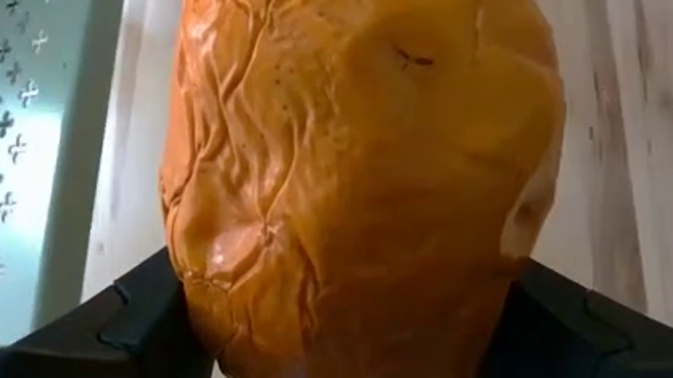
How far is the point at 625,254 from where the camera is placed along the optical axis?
0.214 metres

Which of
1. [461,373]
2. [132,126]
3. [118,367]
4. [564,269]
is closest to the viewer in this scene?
[118,367]

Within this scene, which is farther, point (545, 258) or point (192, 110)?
point (545, 258)

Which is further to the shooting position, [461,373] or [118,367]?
[461,373]

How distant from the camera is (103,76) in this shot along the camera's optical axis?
0.141 metres

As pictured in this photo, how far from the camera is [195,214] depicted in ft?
0.224

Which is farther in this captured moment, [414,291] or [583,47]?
[583,47]

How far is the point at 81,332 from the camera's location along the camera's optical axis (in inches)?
2.39

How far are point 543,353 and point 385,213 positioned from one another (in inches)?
1.26

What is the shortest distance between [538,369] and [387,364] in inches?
0.84

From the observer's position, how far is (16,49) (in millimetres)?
148

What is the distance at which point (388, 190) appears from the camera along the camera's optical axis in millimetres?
61

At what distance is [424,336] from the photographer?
0.233ft

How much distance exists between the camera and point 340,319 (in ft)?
0.217

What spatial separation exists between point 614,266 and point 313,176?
0.192m

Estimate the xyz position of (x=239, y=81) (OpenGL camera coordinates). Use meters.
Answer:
(-0.012, 0.013, -0.063)

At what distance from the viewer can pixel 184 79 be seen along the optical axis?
6.7 centimetres

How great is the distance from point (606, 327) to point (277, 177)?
4.5cm

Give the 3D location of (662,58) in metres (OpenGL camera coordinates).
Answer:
(0.135, 0.055, -0.226)

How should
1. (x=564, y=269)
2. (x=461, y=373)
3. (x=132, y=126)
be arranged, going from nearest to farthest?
(x=461, y=373) → (x=564, y=269) → (x=132, y=126)

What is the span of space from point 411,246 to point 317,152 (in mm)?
16

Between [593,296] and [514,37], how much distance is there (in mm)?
39

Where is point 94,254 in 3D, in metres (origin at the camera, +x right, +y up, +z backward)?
(-0.152, -0.041, -0.315)
